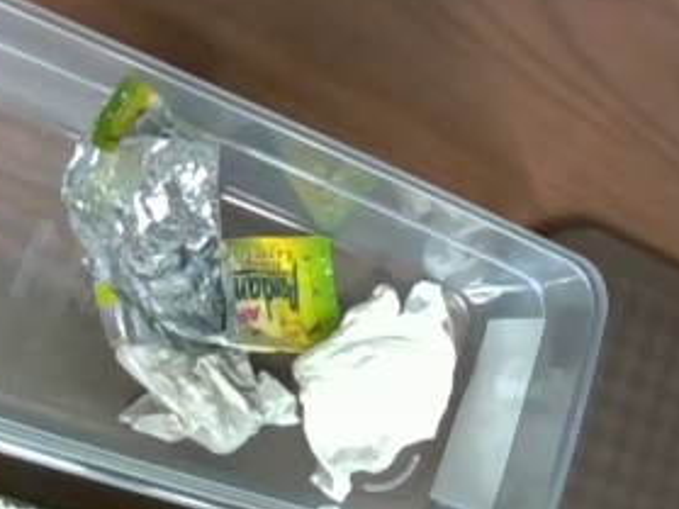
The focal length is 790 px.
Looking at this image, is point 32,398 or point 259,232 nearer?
point 32,398

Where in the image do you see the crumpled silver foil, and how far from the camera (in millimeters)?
[154,239], 286 millimeters

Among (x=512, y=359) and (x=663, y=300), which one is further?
(x=663, y=300)

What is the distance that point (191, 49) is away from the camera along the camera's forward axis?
380mm

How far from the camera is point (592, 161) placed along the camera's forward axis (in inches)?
17.29

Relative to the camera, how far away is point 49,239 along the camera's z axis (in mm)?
347

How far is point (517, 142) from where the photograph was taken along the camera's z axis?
1.399 feet

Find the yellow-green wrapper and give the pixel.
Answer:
[283, 293]

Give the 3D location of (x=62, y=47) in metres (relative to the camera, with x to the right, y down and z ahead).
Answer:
(-0.090, -0.068, 0.270)

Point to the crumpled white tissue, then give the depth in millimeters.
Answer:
(380, 390), 349 millimeters

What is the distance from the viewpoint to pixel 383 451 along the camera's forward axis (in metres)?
0.351

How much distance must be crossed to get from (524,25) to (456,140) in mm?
81

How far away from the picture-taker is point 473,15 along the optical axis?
42.8cm

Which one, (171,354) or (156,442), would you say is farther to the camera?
(156,442)

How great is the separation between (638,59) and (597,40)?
3.0cm

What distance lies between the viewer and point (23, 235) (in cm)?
34.4

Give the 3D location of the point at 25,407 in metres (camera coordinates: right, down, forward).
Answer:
(-0.129, 0.064, 0.334)

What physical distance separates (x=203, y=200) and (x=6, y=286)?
4.13 inches

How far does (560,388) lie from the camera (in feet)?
1.029

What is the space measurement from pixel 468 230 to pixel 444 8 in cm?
16.4
